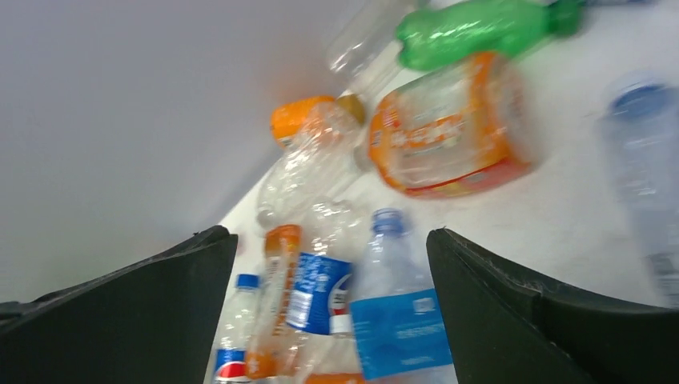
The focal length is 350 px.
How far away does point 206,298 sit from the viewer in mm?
118

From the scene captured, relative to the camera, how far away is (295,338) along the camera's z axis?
0.356 meters

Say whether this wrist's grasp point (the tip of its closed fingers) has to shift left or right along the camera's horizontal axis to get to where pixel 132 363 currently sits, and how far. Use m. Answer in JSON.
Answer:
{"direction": "left", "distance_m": 0.042}

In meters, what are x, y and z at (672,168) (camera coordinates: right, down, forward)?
(0.238, -0.017, 0.244)

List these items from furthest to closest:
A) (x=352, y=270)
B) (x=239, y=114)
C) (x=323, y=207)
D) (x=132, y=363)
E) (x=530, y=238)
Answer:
(x=239, y=114), (x=323, y=207), (x=352, y=270), (x=530, y=238), (x=132, y=363)

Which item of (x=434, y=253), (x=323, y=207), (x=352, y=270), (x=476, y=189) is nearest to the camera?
(x=434, y=253)

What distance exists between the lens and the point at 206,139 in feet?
1.538

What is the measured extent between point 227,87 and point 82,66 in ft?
0.476

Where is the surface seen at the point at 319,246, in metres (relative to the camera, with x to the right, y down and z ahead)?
(-0.019, 0.059, 0.375)

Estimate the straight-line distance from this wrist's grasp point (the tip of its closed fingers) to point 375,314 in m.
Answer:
0.173

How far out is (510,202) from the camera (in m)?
0.307

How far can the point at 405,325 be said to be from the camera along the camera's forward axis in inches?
11.39

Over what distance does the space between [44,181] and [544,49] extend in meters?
0.582

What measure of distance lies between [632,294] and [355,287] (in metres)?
0.229

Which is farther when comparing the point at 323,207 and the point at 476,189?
the point at 323,207

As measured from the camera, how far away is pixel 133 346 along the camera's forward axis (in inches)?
2.99

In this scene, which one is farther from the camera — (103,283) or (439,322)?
(439,322)

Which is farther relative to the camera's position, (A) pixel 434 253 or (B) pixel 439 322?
(B) pixel 439 322

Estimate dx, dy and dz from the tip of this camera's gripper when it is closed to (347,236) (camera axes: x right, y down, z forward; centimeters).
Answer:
(1.4, 3.0, 22.9)

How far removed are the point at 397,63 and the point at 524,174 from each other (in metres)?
0.197

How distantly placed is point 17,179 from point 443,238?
20.10 inches

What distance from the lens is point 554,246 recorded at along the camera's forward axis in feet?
0.906

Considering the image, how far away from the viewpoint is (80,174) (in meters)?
0.439

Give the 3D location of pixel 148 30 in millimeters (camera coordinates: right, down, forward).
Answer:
(-189, -161, 345)

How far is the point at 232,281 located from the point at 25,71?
34.7 centimetres

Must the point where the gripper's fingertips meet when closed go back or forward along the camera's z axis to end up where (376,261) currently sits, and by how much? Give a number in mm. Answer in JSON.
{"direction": "forward", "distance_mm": 192}

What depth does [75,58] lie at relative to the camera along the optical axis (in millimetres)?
339
